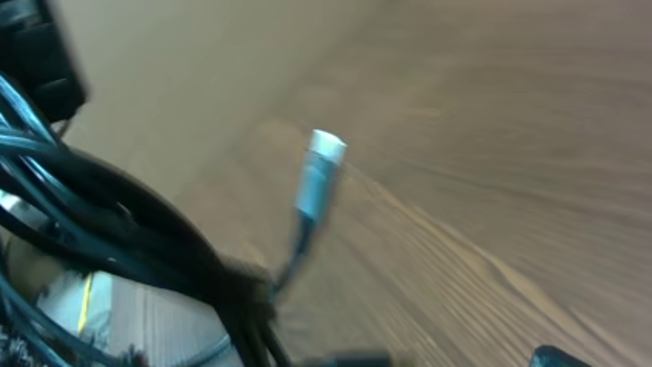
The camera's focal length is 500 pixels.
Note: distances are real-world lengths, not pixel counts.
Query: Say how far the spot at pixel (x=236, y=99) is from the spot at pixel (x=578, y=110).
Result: 26.8 inches
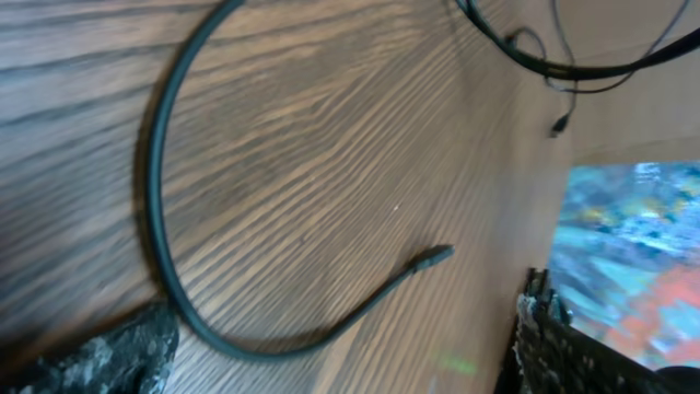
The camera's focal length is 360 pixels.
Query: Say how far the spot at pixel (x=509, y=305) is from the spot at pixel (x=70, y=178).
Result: 14.5 inches
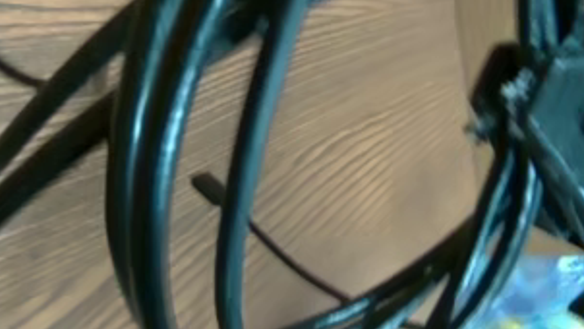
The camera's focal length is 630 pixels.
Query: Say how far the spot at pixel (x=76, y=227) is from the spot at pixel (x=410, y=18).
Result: 20.0 inches
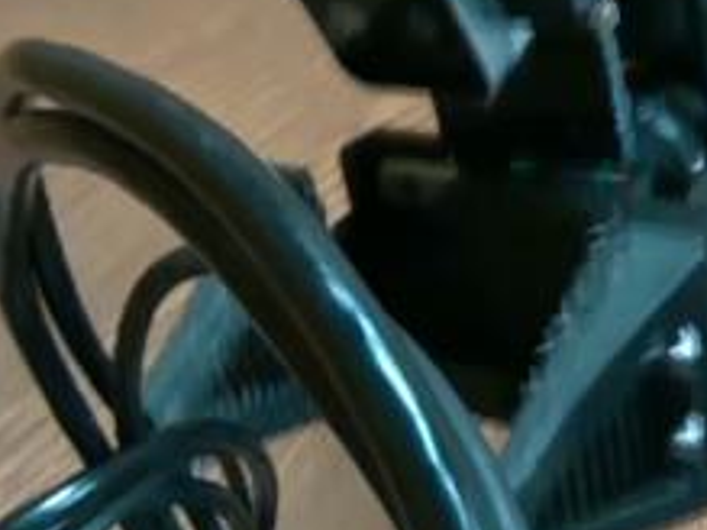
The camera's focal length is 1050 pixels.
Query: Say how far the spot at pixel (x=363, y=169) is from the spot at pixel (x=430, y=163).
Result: 0.8 inches
